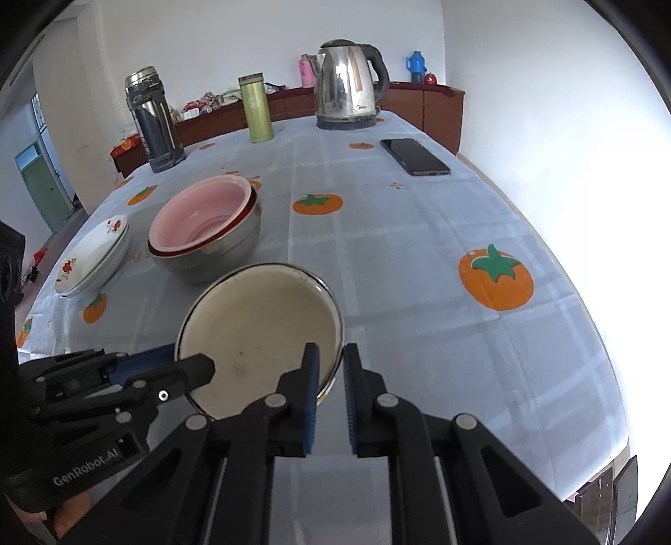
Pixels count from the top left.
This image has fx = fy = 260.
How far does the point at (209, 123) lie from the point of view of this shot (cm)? 180.4 cm
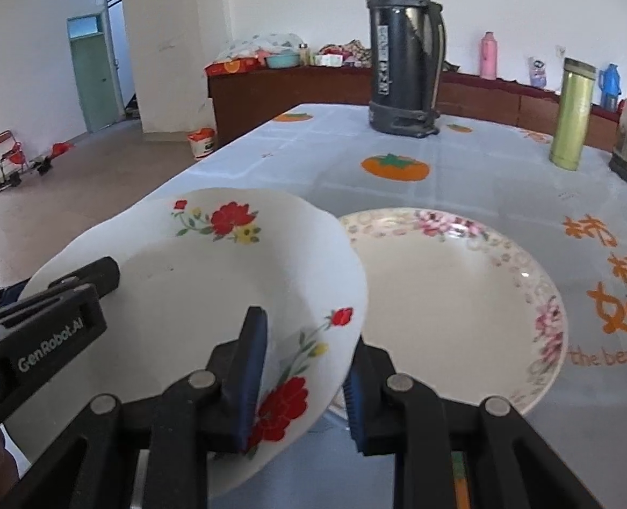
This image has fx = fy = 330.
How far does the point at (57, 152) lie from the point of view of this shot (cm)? 378.0 cm
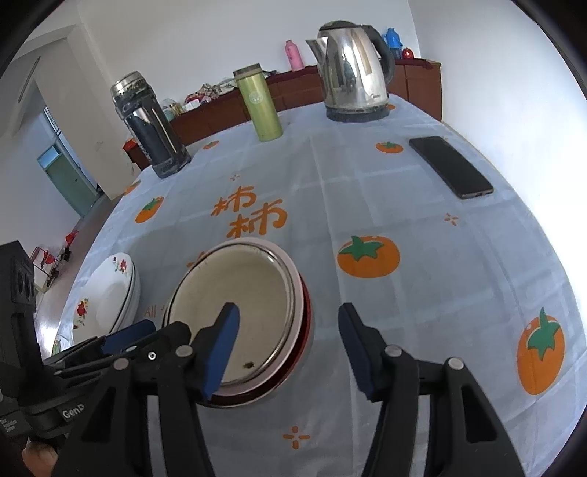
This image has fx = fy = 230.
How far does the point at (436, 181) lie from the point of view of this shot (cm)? 24.8 cm
